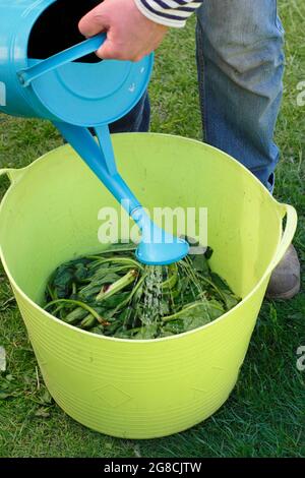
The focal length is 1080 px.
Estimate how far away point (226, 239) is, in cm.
198.8
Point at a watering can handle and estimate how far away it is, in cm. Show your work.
Pixel: (61, 59)
Edges: (19, 79), (106, 37)
Span in pixels = sqrt((106 - 19)**2 + (79 - 37)**2) = 97 px
Actual span ~ 13.6 cm
Distance from the camera = focal length * actual span / span in pixels = 1080 * 13.6 / 97 = 151.4 cm
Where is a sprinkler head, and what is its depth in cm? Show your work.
Pixel: (158, 242)
Edges: (131, 214), (176, 261)
Span in pixels = sqrt((176 - 131)**2 + (261 - 214)**2) = 65 px
Actual span ~ 10.3 cm
Distance from the camera = focal length * actual span / span in pixels = 1080 * 10.3 / 65 = 171.1 cm
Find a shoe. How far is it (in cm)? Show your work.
Pixel: (286, 277)
Edges: (276, 299), (295, 249)
Span in pixels = sqrt((295 - 276)**2 + (299 - 249)**2) = 53 px
Actual span ~ 10.0 cm
Distance from the camera = focal length * actual span / span in pixels = 1080 * 10.0 / 53 = 203.8 cm
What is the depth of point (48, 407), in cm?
185.1
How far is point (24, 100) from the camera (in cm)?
160.5
